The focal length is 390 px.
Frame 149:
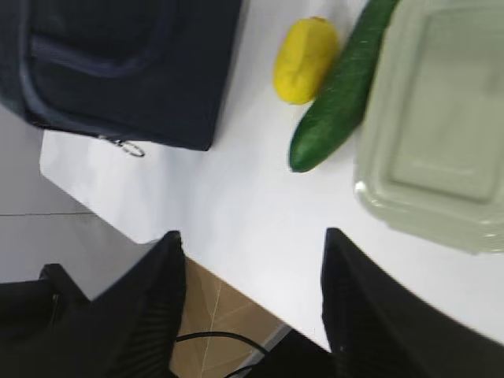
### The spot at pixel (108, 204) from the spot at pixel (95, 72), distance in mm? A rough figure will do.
Approximately 312 millimetres.

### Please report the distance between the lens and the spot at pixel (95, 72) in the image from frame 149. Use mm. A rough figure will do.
Approximately 298 millimetres.

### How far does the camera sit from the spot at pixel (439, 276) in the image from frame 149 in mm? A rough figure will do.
Approximately 254 millimetres.

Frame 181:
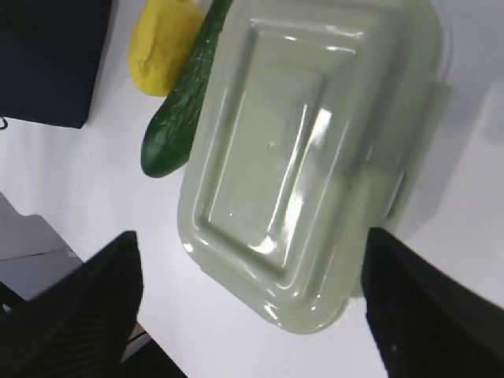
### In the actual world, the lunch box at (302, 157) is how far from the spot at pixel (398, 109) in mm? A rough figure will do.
Approximately 40 millimetres.

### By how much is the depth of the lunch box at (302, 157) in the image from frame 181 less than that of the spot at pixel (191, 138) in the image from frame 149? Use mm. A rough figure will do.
241 millimetres.

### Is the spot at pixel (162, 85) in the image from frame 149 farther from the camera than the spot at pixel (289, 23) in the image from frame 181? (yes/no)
Yes.

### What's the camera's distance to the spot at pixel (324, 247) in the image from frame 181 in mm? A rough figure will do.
Approximately 148 millimetres.

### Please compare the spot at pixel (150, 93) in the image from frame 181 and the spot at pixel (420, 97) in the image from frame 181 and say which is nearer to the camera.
The spot at pixel (420, 97) in the image from frame 181.

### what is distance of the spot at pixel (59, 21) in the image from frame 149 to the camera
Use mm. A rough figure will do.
Approximately 273 millimetres.

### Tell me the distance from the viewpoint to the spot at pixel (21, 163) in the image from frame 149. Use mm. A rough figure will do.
Approximately 1250 millimetres.

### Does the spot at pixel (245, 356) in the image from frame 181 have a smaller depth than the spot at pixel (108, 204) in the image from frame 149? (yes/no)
Yes.

